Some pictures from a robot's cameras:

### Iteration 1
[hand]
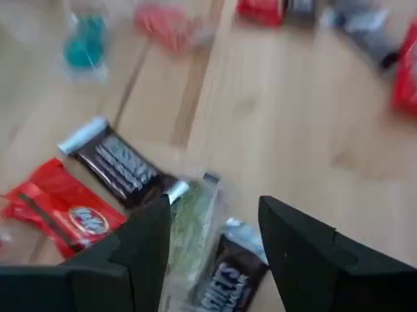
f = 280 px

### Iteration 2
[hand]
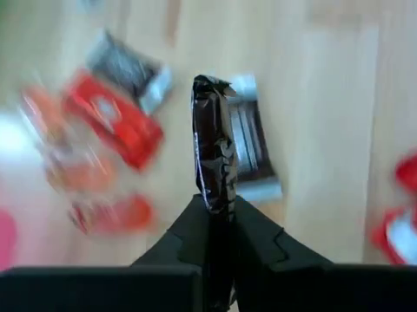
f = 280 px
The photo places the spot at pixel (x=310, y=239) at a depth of 16.9 centimetres.
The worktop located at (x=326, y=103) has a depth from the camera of 17.8 centimetres.
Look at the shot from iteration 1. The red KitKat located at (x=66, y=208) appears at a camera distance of 12.8 centimetres.
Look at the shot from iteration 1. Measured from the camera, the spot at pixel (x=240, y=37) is 21.4 centimetres away.
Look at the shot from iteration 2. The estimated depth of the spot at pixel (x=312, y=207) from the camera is 17.1 centimetres.
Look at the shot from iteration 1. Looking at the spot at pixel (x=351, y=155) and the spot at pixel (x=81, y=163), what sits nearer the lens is the spot at pixel (x=81, y=163).
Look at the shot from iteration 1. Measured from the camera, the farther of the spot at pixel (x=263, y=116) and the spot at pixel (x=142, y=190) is the spot at pixel (x=263, y=116).
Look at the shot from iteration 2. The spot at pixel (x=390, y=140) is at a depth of 16.9 centimetres.
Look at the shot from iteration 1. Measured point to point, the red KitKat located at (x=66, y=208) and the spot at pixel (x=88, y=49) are 11.1 centimetres apart.
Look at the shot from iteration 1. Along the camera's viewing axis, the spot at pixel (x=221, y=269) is 13.6 centimetres out.
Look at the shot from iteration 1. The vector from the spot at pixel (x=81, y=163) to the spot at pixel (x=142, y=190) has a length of 3.8 centimetres.
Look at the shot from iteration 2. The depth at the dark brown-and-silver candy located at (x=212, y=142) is 8.1 centimetres.
